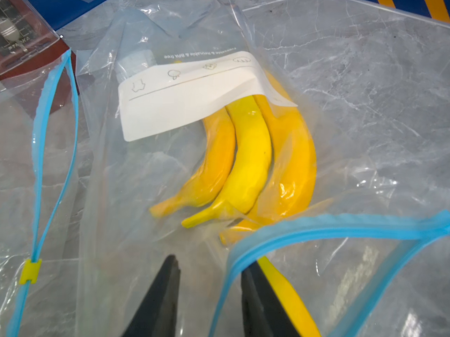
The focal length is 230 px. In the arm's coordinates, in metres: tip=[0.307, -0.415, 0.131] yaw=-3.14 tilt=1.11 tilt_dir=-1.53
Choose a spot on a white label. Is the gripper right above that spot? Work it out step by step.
White label: at (173, 95)
Where the gripper would land: (223, 291)
Error right in the picture ~ -0.035 m
Error up in the picture ~ 0.125 m
Picture right, in the arm's axes = (cos(yaw), sin(yaw)) = (cos(-3.14), sin(-3.14)) = (-1.000, -0.002)
Picture up, in the arm's axes = (-sin(yaw), cos(yaw)) = (0.002, -1.000)
Move = error right * picture right + error up * picture up = -0.035 * (-1.000, -0.002) + 0.125 * (0.002, -1.000) = (0.035, -0.125) m
Target = tip + move = (0.307, -0.415) + (0.035, -0.125) = (0.342, -0.540) m
Length of the move = sqrt(0.035**2 + (-0.125)**2) = 0.130 m
Lined up (within 0.02 m)? 0.130 >= 0.02, so no
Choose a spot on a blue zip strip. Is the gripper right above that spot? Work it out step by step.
Blue zip strip: at (408, 227)
Where the gripper would land: (223, 291)
Error right in the picture ~ 0.156 m
Error up in the picture ~ 0.042 m
Picture right, in the arm's axes = (cos(yaw), sin(yaw)) = (cos(-3.14), sin(-3.14)) = (-1.000, -0.002)
Picture up, in the arm's axes = (-sin(yaw), cos(yaw)) = (0.002, -1.000)
Move = error right * picture right + error up * picture up = 0.156 * (-1.000, -0.002) + 0.042 * (0.002, -1.000) = (-0.156, -0.042) m
Target = tip + move = (0.307, -0.415) + (-0.156, -0.042) = (0.151, -0.457) m
Length of the move = sqrt((-0.156)**2 + (-0.042)**2) = 0.162 m
Lined up (within 0.02 m)? 0.162 >= 0.02, so no
